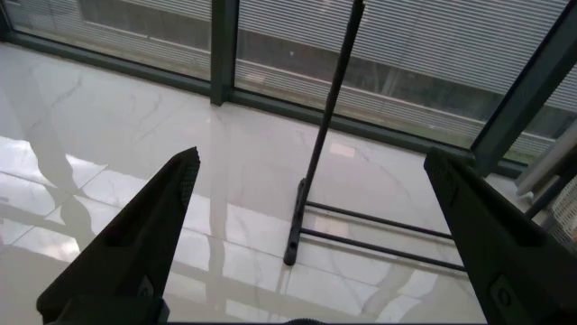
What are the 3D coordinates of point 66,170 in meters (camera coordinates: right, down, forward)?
(-0.804, 0.020, 1.068)

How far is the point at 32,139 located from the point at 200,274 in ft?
3.03

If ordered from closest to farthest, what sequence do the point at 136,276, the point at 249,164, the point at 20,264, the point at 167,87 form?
the point at 136,276 < the point at 20,264 < the point at 249,164 < the point at 167,87

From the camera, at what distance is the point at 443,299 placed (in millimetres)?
948

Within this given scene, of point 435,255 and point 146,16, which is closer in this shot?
point 435,255

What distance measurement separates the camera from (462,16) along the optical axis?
1.26 meters

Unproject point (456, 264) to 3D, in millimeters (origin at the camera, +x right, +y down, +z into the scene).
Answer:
(632, 364, 1059)

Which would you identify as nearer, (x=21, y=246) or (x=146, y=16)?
(x=21, y=246)

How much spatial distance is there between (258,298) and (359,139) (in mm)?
1034

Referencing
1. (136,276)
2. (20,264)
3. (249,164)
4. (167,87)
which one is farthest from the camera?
(167,87)

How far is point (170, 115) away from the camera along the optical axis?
1.45m

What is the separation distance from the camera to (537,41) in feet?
4.14

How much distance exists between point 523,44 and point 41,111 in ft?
7.14

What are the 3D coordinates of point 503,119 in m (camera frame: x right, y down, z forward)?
(1.067, -0.220, 1.400)

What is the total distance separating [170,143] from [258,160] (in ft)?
1.27

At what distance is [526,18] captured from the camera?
1225mm

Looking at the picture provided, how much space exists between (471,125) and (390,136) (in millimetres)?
426

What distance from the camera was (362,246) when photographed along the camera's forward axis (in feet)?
3.40

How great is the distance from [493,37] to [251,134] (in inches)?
46.77

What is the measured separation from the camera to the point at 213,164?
1.23 metres

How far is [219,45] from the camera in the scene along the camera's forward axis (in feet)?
4.62

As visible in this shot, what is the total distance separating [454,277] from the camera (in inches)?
40.16
